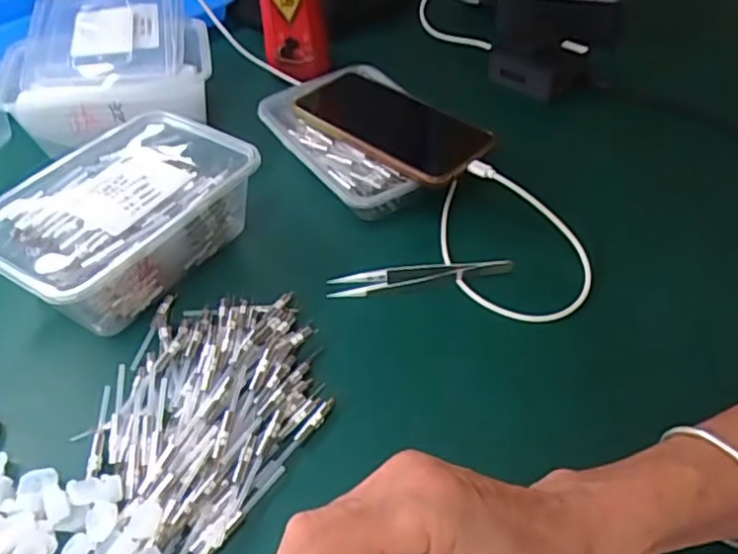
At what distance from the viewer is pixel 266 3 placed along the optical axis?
23.89 inches

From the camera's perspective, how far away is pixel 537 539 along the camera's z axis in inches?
8.80

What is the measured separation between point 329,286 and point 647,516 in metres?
0.261

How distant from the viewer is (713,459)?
10.77 inches

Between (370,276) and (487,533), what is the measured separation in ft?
0.832

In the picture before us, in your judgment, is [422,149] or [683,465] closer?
[683,465]

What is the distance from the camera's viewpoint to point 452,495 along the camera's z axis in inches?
8.40

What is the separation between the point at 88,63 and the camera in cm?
57.0

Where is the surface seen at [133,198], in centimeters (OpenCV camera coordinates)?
(-15.6, -5.2, 43.8)

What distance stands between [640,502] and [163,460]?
238 mm

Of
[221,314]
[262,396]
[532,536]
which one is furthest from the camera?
[221,314]

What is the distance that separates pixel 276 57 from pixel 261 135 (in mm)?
125

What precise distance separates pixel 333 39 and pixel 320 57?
7.1 cm

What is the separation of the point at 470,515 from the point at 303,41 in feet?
1.729

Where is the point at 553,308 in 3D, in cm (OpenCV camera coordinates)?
(12.3, 2.1, 42.2)

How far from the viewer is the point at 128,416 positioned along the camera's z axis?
37.6 centimetres

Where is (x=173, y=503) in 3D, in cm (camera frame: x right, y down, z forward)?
(-9.9, 11.5, 33.4)

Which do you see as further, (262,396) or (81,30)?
(81,30)

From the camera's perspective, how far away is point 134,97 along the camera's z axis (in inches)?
21.64

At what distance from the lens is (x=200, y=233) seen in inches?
17.93

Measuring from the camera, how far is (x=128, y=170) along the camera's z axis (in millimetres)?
460

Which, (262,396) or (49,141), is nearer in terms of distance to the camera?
(262,396)

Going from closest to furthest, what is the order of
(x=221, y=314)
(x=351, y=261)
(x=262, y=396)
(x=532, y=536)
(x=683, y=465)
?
(x=532, y=536) → (x=683, y=465) → (x=262, y=396) → (x=221, y=314) → (x=351, y=261)
